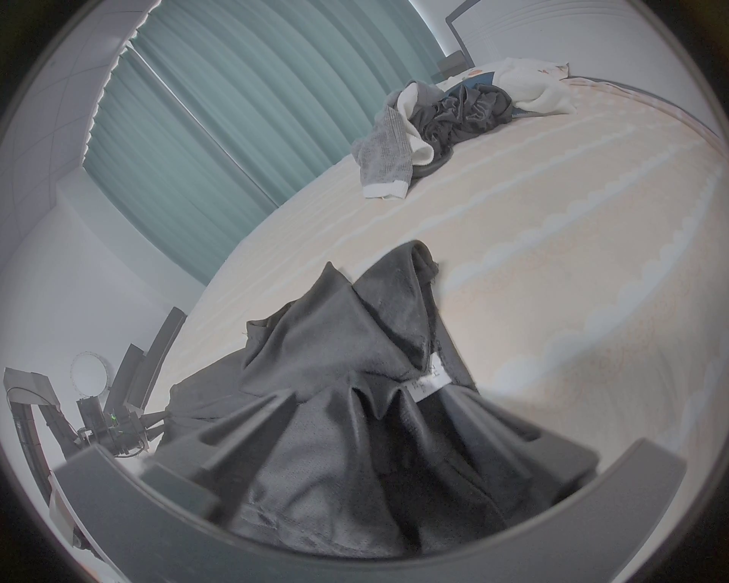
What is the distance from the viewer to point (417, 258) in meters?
0.13

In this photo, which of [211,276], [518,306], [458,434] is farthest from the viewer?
[211,276]

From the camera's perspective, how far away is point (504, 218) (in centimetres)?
13.8

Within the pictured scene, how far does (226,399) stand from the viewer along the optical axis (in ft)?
0.60

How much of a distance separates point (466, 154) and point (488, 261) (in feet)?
0.76

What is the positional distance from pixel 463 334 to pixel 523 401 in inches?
1.95

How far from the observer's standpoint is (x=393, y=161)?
25.8cm

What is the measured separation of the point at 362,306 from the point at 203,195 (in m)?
2.10

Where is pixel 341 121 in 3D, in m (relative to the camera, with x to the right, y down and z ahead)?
(-0.158, -1.197, 1.110)

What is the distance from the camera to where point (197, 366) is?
353 millimetres

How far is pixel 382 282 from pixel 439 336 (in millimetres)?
55

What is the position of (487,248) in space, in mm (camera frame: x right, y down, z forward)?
(94, -33, 133)

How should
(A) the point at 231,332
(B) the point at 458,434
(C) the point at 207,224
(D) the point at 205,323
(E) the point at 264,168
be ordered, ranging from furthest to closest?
(C) the point at 207,224
(E) the point at 264,168
(D) the point at 205,323
(A) the point at 231,332
(B) the point at 458,434

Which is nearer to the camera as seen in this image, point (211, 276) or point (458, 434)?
point (458, 434)

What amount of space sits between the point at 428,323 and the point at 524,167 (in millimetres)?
212

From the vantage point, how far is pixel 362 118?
1.10 metres

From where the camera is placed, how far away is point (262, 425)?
0.06 metres

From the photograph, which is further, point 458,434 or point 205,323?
point 205,323

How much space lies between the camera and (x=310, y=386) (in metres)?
0.12

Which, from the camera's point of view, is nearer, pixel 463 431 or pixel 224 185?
pixel 463 431

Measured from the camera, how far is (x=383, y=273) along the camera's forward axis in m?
0.14

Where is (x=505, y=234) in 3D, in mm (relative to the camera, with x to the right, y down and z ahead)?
(109, -44, 129)

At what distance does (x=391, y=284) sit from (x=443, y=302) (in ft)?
0.13
